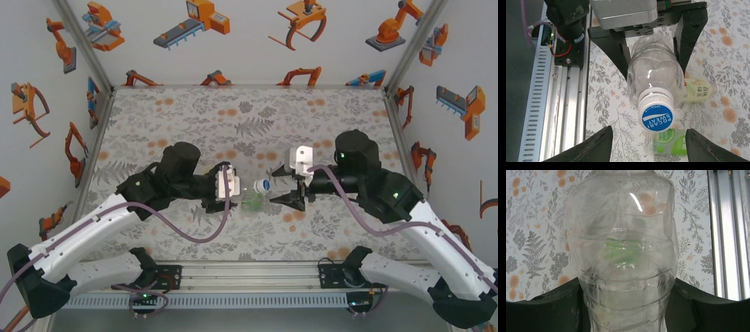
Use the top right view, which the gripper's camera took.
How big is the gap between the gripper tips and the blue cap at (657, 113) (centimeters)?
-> 1.6 cm
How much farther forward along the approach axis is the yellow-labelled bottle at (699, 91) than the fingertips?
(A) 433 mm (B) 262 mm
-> B
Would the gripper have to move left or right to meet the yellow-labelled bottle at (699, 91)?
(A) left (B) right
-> B
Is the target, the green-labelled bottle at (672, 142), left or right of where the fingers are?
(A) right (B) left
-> A
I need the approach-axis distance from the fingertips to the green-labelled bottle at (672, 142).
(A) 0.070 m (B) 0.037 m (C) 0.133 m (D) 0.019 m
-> C
